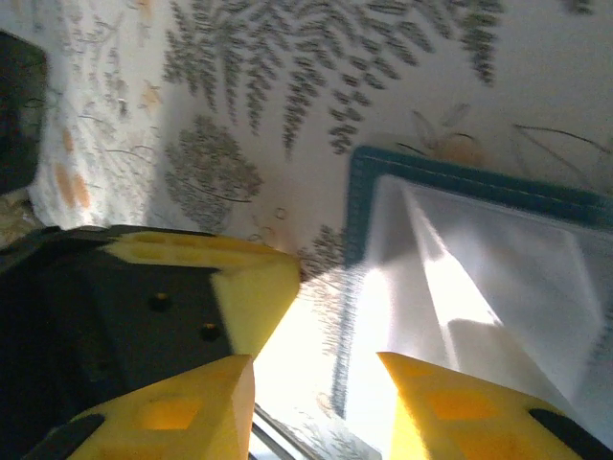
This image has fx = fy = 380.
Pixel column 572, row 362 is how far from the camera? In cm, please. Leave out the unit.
8.5

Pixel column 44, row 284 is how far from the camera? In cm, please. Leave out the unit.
10.0

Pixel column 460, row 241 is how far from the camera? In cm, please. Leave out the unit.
9.4

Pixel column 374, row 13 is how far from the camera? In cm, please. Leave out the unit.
9.5

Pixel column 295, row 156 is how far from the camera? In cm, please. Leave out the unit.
12.8

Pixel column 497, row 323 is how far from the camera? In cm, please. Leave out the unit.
9.4

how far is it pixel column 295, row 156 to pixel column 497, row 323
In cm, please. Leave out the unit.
7.9

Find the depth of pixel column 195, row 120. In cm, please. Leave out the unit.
16.1

